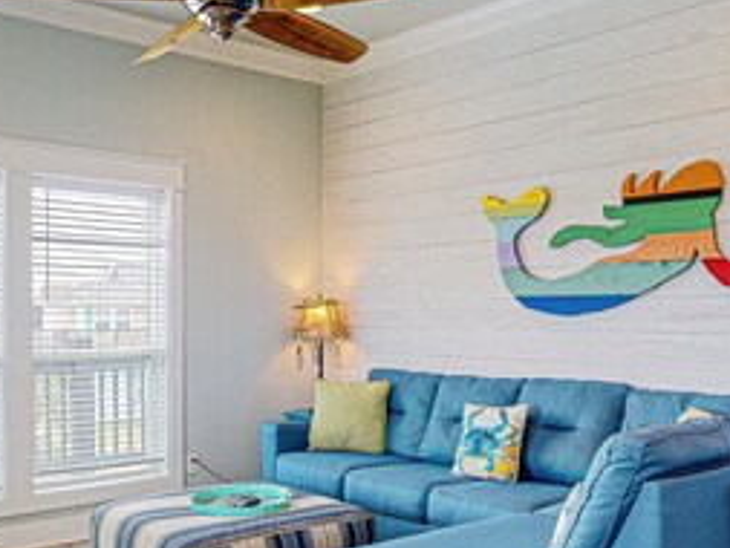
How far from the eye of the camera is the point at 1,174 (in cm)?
465

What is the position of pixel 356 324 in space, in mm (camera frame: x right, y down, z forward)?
(-65, 349, 5930)

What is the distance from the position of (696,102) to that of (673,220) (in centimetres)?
55

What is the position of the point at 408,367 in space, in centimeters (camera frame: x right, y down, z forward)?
(27, 60, 556)

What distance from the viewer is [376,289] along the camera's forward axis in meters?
5.79

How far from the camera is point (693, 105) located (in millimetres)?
4232

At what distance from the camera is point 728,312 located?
13.4 ft

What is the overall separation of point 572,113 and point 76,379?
3.12 m

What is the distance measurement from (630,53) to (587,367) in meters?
1.59

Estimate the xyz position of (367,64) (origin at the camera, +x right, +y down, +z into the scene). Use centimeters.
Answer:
(1, -137, 589)

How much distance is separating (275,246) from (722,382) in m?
2.97

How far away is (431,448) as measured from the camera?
4.72 m

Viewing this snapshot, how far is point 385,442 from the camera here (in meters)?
4.95

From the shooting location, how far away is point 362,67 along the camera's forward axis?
5946 mm

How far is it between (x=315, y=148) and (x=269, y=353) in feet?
4.83

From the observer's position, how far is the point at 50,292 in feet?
16.0

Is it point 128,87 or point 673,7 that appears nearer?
point 673,7

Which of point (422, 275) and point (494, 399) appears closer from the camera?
point (494, 399)

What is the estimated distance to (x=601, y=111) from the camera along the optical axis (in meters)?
4.59

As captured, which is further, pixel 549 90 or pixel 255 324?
pixel 255 324

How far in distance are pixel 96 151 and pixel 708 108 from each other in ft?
10.6
